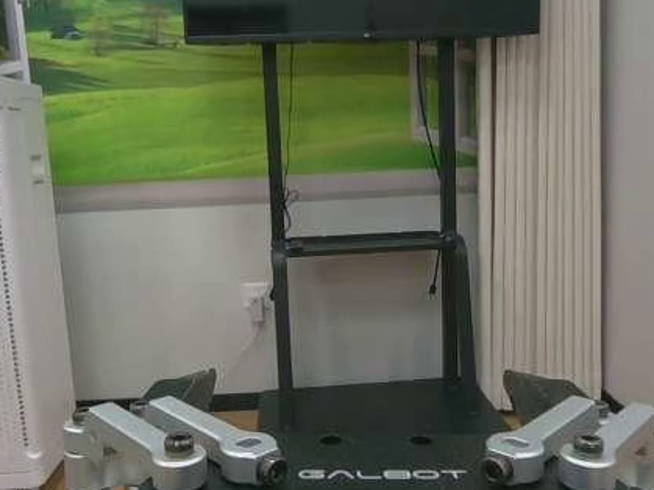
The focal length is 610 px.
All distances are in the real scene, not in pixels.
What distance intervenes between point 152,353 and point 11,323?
2.004 feet

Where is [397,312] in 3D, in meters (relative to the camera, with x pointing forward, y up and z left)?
(2.005, -0.222, -0.229)

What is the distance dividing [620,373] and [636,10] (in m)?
1.04

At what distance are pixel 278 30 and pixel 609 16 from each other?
3.153ft

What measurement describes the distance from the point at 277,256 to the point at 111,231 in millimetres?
584

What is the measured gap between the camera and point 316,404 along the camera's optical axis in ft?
6.12

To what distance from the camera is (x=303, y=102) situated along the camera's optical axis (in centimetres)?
188.1

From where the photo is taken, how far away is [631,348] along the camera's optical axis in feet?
5.77

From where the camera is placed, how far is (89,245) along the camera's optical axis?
76.20 inches

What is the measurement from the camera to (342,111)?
1.89 meters

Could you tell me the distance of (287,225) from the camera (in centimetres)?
194.2

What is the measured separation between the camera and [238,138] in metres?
1.90

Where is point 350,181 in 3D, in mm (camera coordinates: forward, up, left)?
(1928, 200, -73)

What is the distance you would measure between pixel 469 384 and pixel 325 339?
0.50 m

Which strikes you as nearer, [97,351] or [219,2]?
[219,2]

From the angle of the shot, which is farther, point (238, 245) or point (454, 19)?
point (238, 245)

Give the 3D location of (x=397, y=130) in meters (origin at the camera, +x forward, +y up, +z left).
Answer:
(1.906, 0.359, -0.219)

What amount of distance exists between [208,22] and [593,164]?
3.844 feet

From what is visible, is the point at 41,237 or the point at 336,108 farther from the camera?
the point at 336,108

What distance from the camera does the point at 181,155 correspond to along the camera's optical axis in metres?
1.90

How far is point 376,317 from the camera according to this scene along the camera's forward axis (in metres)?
2.00
